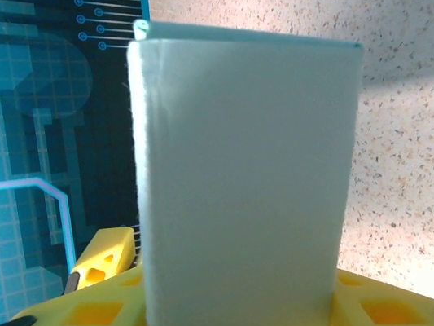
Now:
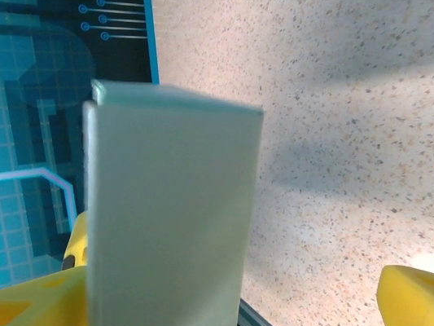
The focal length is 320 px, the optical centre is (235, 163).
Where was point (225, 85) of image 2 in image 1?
hidden
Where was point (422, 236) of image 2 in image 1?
[422, 252]
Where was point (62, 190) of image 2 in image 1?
[56, 200]
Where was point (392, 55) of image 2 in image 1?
[390, 67]
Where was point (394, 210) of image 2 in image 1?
[393, 224]
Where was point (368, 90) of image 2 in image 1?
[367, 102]
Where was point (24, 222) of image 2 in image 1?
[17, 232]
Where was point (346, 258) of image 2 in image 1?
hidden
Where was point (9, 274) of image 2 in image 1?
[0, 286]
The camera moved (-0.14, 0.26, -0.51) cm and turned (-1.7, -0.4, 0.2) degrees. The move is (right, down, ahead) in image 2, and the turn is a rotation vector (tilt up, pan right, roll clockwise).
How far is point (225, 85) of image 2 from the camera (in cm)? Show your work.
Match in image 1: hidden, so can't triangulate
Estimated depth ≈ 43.6 cm
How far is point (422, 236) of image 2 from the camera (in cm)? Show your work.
Match in image 1: (422, 252)
Lens distortion: small
Corrected for the turn = (422, 252) rotated by (1.7, 0.4, -0.2) degrees = (424, 242)
Parallax in y = 242 - 236 = 6 px, too small to triangulate
Estimated depth ≈ 21.5 cm
